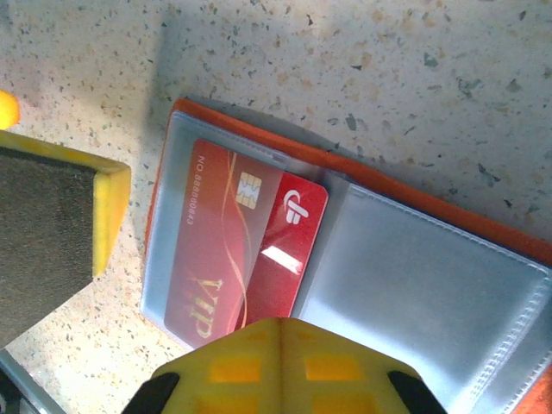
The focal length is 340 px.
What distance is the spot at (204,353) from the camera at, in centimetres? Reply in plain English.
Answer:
7.1 cm.
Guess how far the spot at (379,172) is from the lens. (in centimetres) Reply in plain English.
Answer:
10.3 cm.
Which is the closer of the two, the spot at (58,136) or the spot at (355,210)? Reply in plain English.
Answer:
It looks like the spot at (355,210) is nearer.
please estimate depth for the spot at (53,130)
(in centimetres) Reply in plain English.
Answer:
The camera is 17.9 cm from the spot at (53,130).
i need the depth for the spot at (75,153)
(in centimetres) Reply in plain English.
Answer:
I'd say 10.1 cm.
